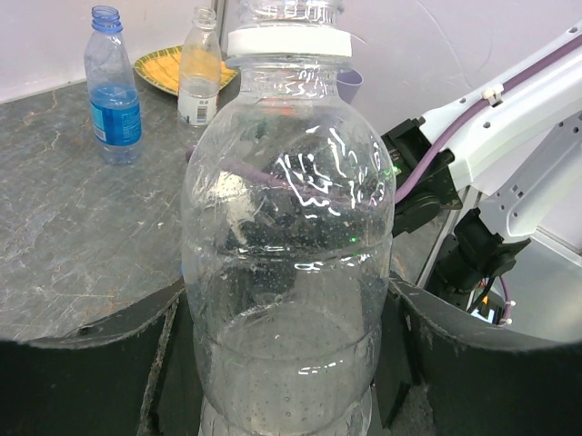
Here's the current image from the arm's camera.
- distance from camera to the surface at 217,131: 8.8 centimetres
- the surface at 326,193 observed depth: 7.8 centimetres
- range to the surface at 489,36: 64.1 centimetres
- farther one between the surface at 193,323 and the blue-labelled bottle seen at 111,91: the blue-labelled bottle seen at 111,91
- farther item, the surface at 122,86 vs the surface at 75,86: the surface at 75,86
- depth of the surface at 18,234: 43.6 centimetres
